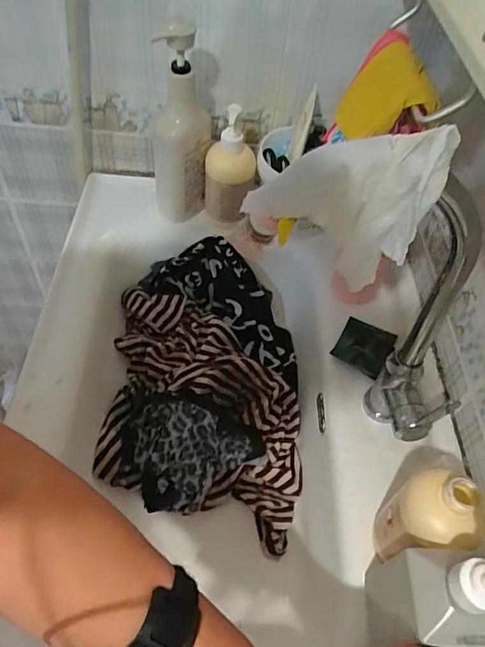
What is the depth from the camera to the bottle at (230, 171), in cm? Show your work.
Edges: (230, 104), (230, 223)
True size parallel to the image plane ≈ 17.7 cm
Apparent size = 223 - 104 = 119 px
Focal length ≈ 480 px
Distance = focal length · true size / apparent size = 480 · 17.7 / 119 = 71.4 cm
